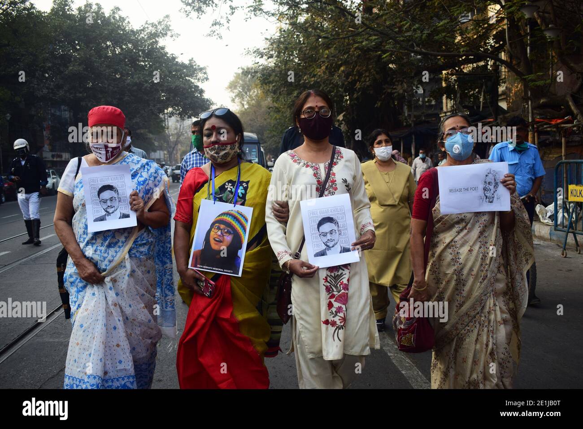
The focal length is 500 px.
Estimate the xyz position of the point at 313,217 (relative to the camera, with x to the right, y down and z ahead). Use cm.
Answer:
(11, 1, 259)

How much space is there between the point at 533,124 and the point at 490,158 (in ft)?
18.5

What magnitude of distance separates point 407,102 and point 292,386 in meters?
16.5

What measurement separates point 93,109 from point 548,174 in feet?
39.7

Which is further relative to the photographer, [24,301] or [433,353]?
[24,301]

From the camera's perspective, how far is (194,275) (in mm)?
2779

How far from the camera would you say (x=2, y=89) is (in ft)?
78.5

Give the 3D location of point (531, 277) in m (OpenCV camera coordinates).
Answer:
(2.56, 0.67, 5.39)

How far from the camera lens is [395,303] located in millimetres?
5793

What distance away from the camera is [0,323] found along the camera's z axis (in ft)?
16.5

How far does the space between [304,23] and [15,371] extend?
530 inches

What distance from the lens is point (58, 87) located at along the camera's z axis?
31.8 metres

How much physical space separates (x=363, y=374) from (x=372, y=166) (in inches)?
81.2

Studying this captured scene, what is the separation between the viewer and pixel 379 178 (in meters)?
4.91

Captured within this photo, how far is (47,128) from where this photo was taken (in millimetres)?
36625

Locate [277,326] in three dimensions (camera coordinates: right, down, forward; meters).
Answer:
(-0.08, 0.66, 2.98)

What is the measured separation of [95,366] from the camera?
103 inches

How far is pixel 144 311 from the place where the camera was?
292cm
